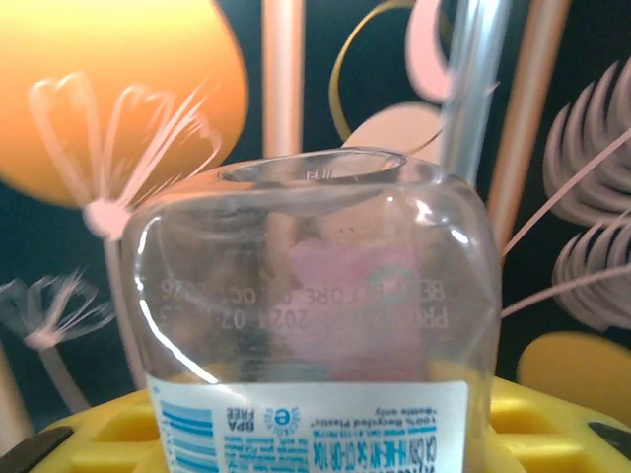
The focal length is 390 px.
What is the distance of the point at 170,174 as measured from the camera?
423mm

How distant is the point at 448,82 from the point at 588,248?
26.9 cm

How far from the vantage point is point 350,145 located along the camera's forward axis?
0.496 m

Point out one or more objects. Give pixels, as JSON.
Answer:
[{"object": "clear blue-labelled bottle", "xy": [315, 296]}]

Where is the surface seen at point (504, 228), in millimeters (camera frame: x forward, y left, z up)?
(516, -252, 17)

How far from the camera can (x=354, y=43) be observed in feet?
1.471

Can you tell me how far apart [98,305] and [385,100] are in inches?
16.77

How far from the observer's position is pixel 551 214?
1.479ft

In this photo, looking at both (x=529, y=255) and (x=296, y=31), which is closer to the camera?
(x=296, y=31)

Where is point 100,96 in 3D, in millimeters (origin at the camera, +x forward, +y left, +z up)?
(369, 206, 138)

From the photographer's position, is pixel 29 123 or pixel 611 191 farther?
pixel 611 191

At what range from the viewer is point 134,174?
40.8 centimetres

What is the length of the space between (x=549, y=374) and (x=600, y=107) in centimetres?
31.8

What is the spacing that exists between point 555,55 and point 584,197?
0.156 metres

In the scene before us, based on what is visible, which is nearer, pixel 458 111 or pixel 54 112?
pixel 54 112

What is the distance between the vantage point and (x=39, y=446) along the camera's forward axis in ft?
0.196

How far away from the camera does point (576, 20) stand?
1.287 feet

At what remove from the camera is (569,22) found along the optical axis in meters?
0.399
